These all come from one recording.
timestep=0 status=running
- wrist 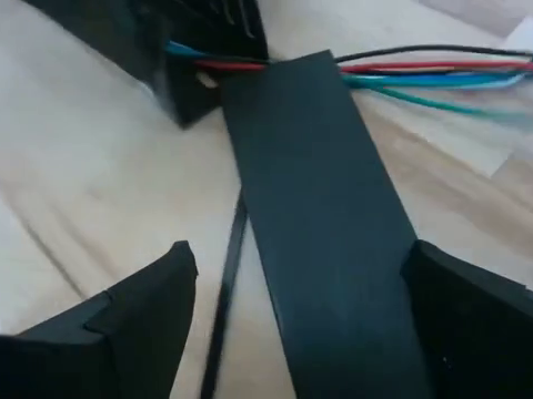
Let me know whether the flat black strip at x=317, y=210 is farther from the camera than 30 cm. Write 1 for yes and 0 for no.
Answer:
0
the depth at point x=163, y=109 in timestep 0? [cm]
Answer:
16.4 cm
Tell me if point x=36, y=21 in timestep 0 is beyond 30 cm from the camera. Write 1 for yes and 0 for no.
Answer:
0
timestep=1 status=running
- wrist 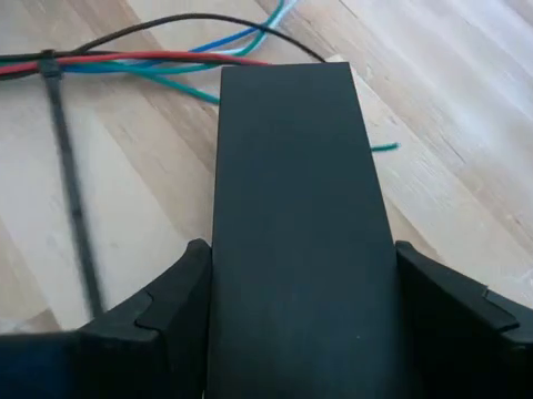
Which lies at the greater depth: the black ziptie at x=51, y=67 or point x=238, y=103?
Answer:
the black ziptie at x=51, y=67
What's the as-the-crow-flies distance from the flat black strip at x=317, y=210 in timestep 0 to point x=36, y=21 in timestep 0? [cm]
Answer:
22.6 cm
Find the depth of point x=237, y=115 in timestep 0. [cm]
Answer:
14.6 cm
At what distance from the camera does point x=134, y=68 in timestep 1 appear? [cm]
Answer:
15.7 cm
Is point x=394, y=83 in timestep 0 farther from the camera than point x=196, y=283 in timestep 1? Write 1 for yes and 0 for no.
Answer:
1
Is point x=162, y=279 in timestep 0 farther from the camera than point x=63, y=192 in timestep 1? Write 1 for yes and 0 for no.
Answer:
0
